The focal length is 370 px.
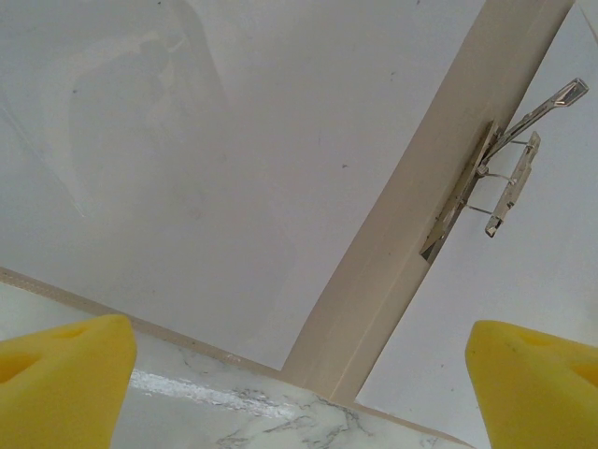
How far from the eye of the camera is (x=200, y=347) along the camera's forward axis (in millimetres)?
188

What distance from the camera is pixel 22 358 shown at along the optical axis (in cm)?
7.1

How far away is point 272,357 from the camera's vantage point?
20.5cm

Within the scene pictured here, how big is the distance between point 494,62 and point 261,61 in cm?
15.4

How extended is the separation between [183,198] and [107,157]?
0.036 metres

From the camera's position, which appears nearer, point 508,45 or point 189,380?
point 189,380

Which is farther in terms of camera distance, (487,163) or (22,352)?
(487,163)

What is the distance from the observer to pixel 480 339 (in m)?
0.088

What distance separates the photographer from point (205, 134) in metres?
0.172

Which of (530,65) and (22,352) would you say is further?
(530,65)

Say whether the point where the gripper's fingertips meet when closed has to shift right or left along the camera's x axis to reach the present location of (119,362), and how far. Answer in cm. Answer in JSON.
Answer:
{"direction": "left", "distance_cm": 4.4}

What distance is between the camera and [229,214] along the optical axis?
183 mm

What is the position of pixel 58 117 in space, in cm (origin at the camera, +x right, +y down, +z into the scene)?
(-9.9, -4.3, 14.9)

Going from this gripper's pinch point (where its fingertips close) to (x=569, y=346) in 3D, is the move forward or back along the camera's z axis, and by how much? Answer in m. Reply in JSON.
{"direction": "back", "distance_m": 0.020}

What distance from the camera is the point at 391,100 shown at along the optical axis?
0.206m

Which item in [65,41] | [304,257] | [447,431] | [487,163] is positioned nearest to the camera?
[65,41]

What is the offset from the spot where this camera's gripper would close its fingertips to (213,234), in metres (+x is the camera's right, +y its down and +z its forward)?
(-0.043, -0.024, 0.086)

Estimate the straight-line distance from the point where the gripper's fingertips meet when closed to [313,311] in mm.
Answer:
117

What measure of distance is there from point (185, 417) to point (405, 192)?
176 mm

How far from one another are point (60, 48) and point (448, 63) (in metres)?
0.200

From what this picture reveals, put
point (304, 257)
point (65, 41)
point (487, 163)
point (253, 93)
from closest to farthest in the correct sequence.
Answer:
point (65, 41), point (253, 93), point (304, 257), point (487, 163)

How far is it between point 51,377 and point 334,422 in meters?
0.204

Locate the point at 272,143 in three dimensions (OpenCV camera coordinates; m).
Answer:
(-0.013, -0.040, 0.185)

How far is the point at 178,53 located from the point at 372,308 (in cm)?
17.3

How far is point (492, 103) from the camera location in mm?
234

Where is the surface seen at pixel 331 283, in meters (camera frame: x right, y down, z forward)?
(0.019, 0.035, 0.211)

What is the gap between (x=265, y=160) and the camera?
0.607ft
